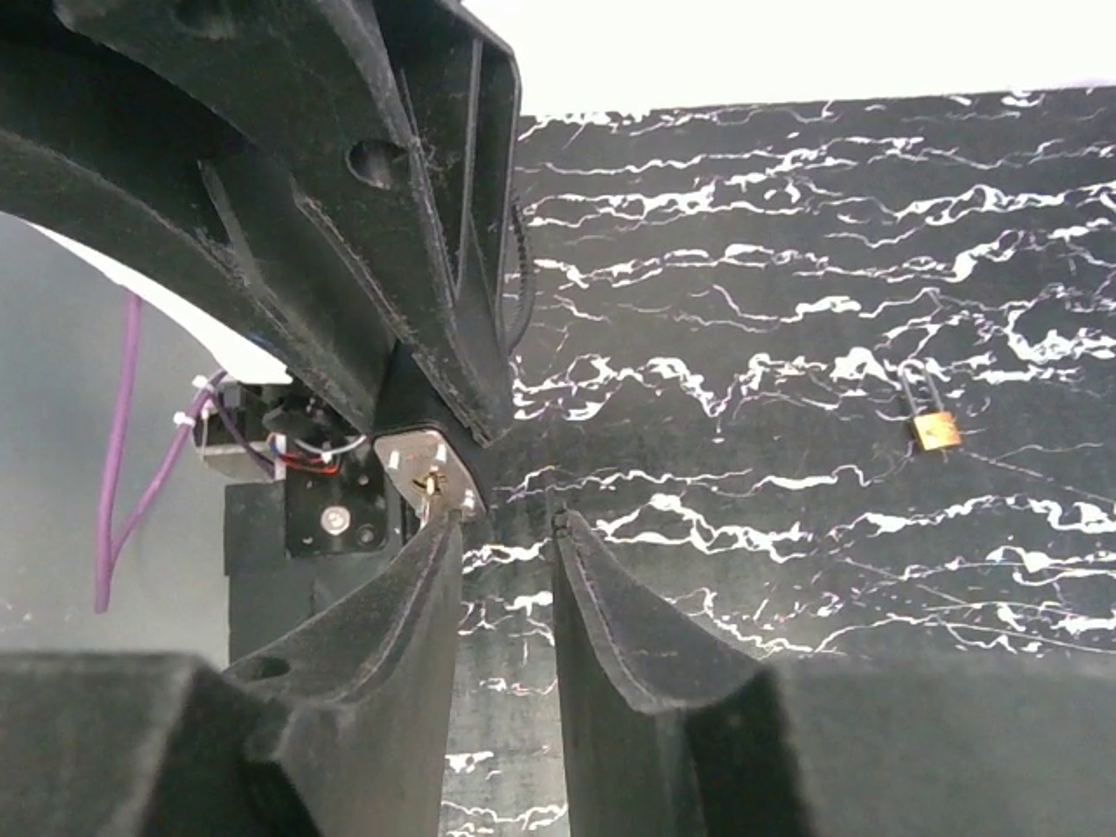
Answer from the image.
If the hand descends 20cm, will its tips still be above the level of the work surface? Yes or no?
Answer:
Yes
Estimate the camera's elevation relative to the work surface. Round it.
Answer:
About 53cm
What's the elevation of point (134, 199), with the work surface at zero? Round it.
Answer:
About 43cm
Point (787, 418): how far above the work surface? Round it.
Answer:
About 0cm
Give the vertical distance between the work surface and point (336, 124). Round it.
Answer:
About 45cm
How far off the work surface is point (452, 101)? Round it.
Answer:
About 42cm
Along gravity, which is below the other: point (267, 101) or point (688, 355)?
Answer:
Point (688, 355)
